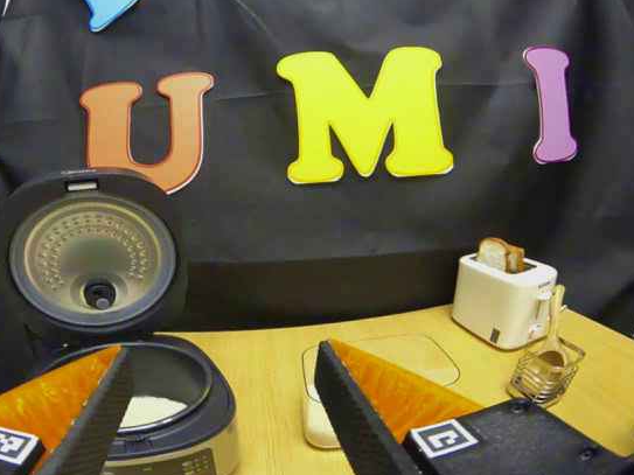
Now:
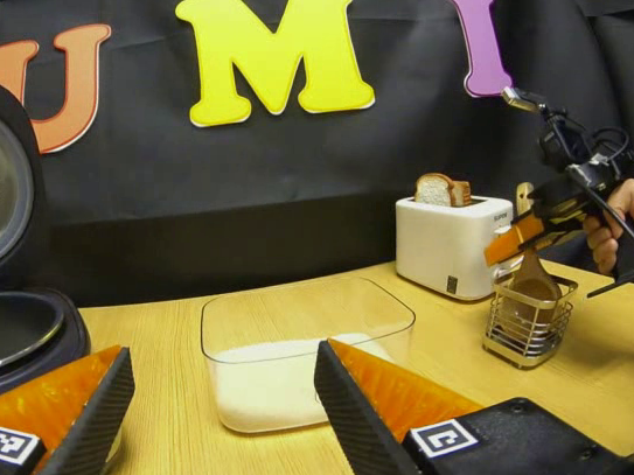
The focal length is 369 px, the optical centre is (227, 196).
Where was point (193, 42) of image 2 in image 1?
[293, 102]
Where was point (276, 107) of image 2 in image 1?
[365, 170]
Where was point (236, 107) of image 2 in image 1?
[330, 168]
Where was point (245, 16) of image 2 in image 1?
[342, 79]
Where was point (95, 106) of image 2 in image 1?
[199, 156]
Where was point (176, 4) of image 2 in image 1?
[277, 60]
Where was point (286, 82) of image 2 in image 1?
[376, 146]
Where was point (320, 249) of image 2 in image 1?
[390, 293]
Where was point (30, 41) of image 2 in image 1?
[133, 83]
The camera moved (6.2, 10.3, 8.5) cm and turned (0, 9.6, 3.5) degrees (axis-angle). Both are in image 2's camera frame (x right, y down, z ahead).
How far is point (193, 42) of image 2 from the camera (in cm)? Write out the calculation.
Match in image 1: (293, 102)
Lens distortion: too large to triangulate
Depth by eye ~ 61.8 cm
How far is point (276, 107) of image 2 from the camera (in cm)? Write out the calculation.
Match in image 1: (365, 170)
Lens distortion: too large to triangulate
Depth by eye ~ 61.8 cm
